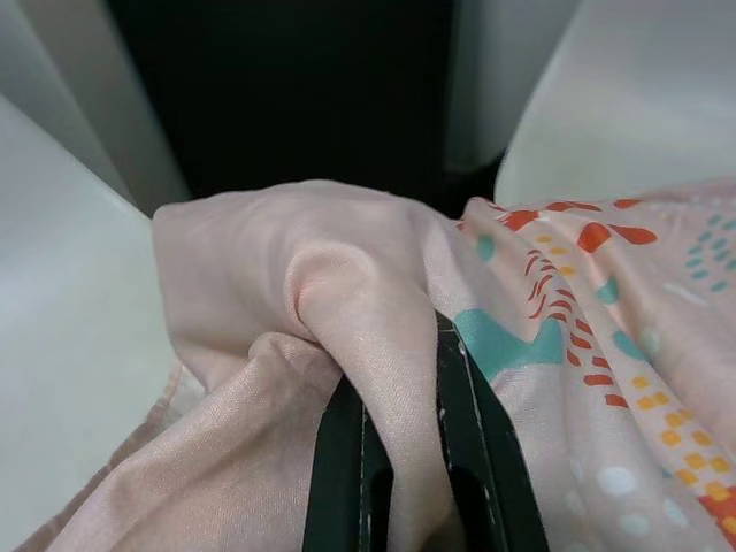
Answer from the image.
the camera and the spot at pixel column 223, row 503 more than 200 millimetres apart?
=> nope
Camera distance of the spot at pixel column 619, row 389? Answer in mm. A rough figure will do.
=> approximately 117 millimetres
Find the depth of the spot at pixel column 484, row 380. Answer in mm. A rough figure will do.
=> approximately 79 millimetres
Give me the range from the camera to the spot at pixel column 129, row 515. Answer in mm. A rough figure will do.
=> approximately 88 millimetres
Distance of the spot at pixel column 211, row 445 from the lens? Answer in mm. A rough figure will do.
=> approximately 89 millimetres
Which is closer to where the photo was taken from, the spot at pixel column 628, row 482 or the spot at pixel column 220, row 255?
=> the spot at pixel column 628, row 482
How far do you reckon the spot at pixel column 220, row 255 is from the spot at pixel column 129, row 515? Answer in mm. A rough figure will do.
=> approximately 68 millimetres
